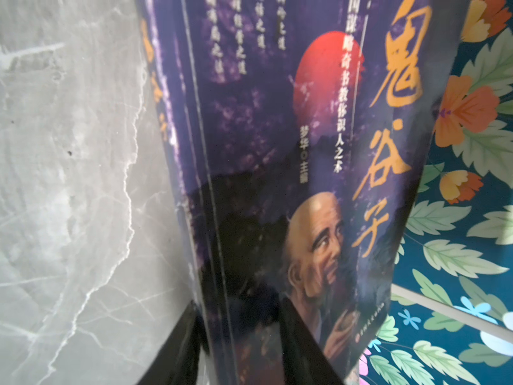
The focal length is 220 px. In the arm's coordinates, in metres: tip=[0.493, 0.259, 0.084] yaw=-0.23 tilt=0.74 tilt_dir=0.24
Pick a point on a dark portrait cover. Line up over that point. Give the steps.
Dark portrait cover: pixel (298, 90)
Going straight down, the gripper lands at: (235, 309)
Error right in the picture ≈ 0.013 m
Error up in the picture ≈ 0.083 m
Picture right, in the arm's axes = (cos(yaw), sin(yaw)) = (cos(-0.23), sin(-0.23)) = (0.974, -0.228)
Picture up, in the arm's axes = (-sin(yaw), cos(yaw)) = (0.228, 0.974)
Move = error right × picture right + error up × picture up = 0.013 × (0.974, -0.228) + 0.083 × (0.228, 0.974) = (0.032, 0.078) m
Target = tip + move = (0.493, 0.259) + (0.032, 0.078) = (0.525, 0.337) m
Length of the move = √(0.032² + 0.078²) = 0.084 m
Lined up already (within 0.02 m)? 0.084 ≥ 0.02, so no
